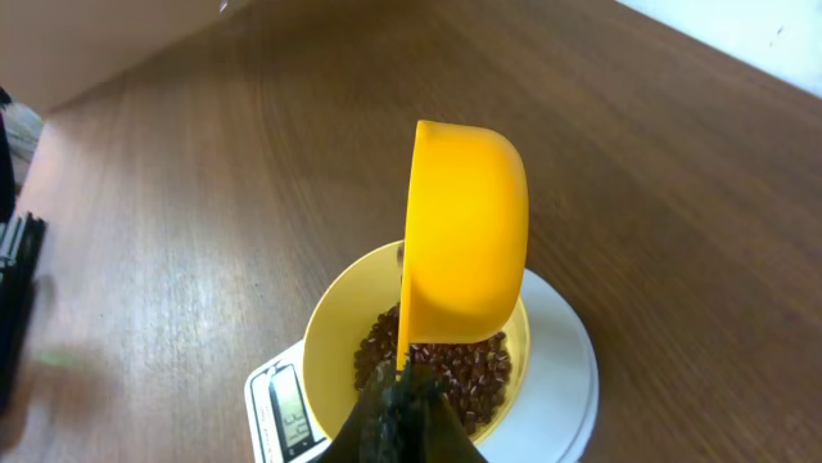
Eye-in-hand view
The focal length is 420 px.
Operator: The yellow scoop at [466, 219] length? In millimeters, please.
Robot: 55 millimeters
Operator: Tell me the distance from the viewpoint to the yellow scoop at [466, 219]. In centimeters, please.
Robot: 9.4 centimeters
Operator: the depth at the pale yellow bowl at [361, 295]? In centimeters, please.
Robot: 25.4 centimeters
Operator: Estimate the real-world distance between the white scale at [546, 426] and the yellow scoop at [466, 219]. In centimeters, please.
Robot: 16.5 centimeters
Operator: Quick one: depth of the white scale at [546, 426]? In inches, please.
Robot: 8.3 inches
